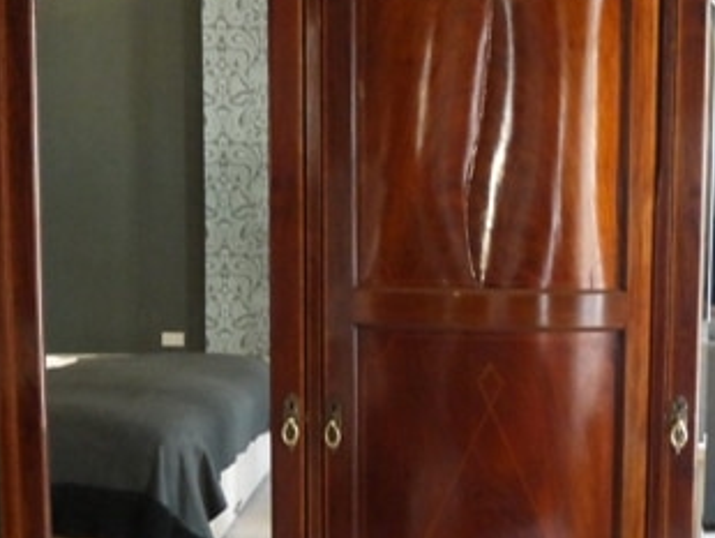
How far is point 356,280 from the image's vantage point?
7.38ft

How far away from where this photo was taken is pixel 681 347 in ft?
7.43

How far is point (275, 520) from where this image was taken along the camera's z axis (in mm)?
2310

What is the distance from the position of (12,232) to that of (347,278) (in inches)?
22.3

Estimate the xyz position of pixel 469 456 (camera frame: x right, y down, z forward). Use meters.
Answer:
(0.18, 0.31, 2.22)

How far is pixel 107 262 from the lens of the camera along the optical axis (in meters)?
2.36

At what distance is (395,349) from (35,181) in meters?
0.66

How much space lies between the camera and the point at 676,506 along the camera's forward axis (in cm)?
228

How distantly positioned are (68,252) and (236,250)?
0.29 metres

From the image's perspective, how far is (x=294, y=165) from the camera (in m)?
2.27

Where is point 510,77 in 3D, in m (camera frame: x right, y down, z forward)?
(0.24, -0.30, 2.18)

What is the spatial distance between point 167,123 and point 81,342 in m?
0.40

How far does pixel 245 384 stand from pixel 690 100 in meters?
0.88

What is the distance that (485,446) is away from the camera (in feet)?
7.27

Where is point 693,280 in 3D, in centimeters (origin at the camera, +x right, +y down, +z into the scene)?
(56, 2, 226)

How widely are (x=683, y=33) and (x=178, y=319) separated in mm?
964

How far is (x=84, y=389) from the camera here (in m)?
2.36

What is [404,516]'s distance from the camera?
2248 millimetres
